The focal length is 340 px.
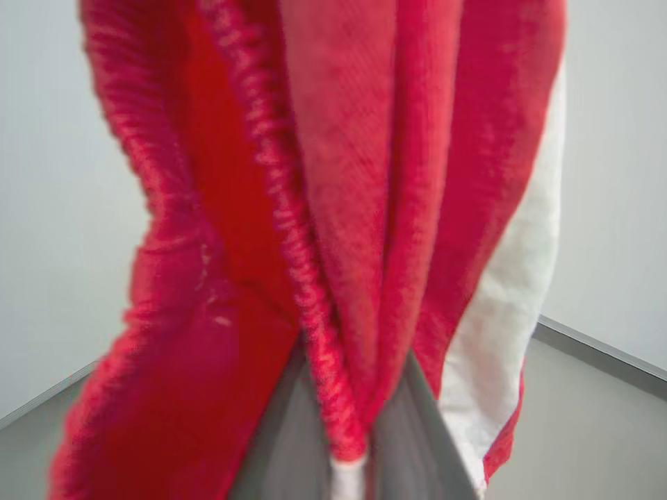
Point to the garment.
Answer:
(339,173)

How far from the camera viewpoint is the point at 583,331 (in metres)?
0.59

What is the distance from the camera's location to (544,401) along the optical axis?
0.58 m

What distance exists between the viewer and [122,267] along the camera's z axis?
0.55m

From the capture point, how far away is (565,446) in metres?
0.52

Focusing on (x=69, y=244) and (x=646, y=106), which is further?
(x=69, y=244)

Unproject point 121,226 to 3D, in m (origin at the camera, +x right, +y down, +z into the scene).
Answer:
(-0.323, -0.037, 0.520)

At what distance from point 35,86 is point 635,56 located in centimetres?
70.9

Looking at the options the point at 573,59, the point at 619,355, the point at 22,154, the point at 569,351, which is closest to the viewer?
the point at 22,154

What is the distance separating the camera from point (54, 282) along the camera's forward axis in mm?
479

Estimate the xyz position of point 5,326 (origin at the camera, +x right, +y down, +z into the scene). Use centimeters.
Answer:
(-44.4, 10.4, 45.2)

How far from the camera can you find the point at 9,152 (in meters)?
0.39

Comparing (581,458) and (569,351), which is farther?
(569,351)

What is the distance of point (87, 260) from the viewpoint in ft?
1.65

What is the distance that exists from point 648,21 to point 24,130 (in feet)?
2.44

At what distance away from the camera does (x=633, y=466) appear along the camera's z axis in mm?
492

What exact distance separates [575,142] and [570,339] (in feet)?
1.19

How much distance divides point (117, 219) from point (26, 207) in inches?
4.32
